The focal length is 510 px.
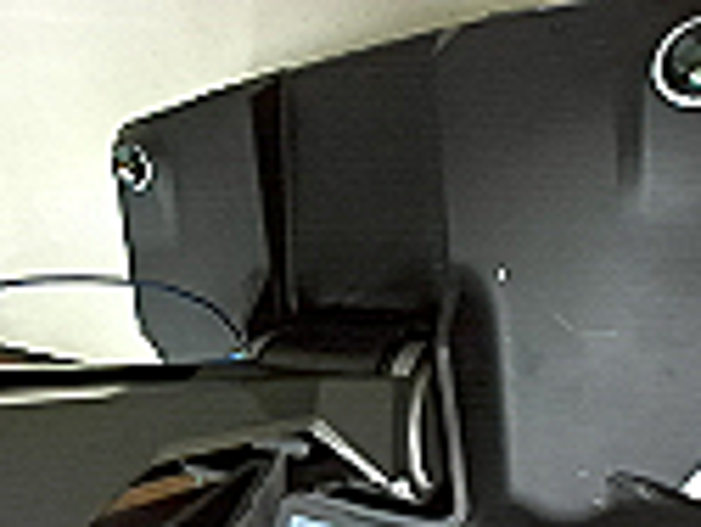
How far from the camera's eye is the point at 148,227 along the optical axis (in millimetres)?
611

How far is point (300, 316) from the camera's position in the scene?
20.71 inches

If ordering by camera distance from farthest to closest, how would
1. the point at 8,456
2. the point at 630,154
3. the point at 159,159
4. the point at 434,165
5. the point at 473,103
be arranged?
the point at 159,159 → the point at 434,165 → the point at 473,103 → the point at 630,154 → the point at 8,456

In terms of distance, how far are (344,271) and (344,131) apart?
0.139 meters

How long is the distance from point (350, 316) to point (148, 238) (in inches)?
11.19

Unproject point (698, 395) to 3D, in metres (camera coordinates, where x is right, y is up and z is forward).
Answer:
(0.241, -0.092, 0.345)

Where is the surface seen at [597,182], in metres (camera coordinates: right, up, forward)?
(0.174, 0.057, 0.352)

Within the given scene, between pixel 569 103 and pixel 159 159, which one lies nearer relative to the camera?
pixel 569 103

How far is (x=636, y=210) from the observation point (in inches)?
13.52

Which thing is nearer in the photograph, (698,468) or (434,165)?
(698,468)

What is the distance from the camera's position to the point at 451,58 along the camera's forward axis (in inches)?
15.10

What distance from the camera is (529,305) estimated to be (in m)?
0.387

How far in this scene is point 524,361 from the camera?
15.55 inches

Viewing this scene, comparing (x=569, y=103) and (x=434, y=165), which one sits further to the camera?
(x=434, y=165)

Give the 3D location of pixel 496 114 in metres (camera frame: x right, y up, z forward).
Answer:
(0.109, 0.111, 0.375)

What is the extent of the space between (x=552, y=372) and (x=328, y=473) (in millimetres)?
186

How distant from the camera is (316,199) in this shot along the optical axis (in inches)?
20.47

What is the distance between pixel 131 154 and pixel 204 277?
0.162 m

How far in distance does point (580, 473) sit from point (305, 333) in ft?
0.832

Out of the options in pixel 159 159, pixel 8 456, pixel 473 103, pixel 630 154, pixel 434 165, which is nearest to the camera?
pixel 8 456

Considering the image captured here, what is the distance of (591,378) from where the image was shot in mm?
376

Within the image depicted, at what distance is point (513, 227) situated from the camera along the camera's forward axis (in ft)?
1.257

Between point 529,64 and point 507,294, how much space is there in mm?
170
